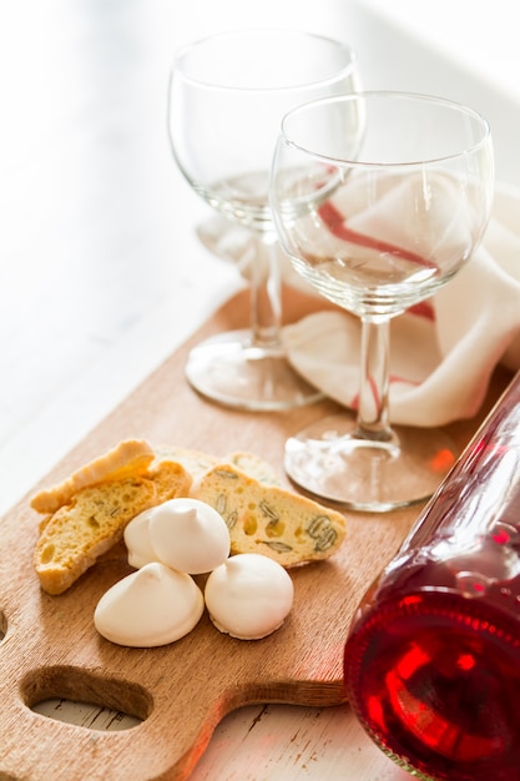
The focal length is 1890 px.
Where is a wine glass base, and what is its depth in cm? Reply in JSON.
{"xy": [368, 464], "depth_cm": 75.0}
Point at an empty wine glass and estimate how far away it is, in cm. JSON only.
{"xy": [379, 265], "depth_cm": 69.4}
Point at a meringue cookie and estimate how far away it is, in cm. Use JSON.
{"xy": [150, 608], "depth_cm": 63.6}
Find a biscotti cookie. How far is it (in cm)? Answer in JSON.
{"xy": [100, 522], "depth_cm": 67.8}
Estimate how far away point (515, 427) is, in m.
0.63
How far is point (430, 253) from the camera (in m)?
0.69
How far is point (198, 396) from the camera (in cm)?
80.7
